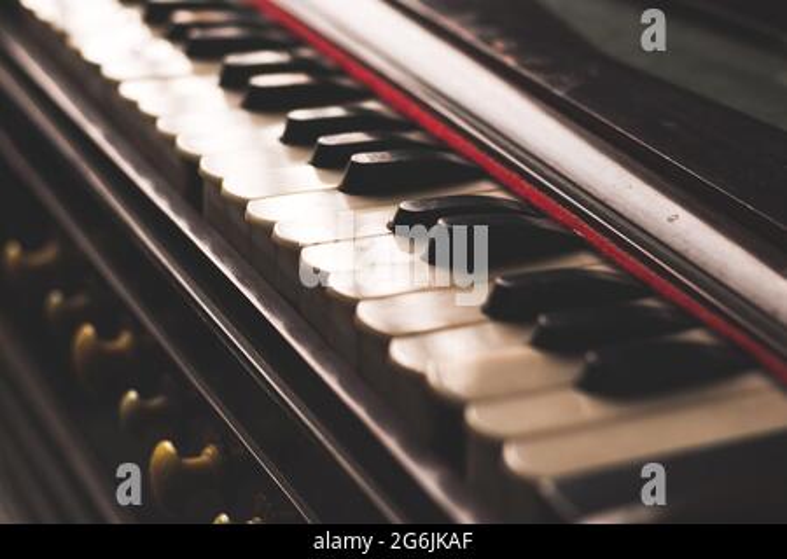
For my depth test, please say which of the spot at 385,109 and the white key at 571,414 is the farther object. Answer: The spot at 385,109.
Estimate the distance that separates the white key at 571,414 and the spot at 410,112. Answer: 34.8 centimetres.
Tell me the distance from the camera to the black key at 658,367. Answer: 77.5 centimetres.
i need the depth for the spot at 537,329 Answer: 80.0 centimetres.
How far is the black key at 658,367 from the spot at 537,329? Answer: 5.5 centimetres.
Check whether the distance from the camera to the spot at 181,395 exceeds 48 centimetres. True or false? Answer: True.
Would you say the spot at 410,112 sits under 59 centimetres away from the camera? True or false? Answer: False.
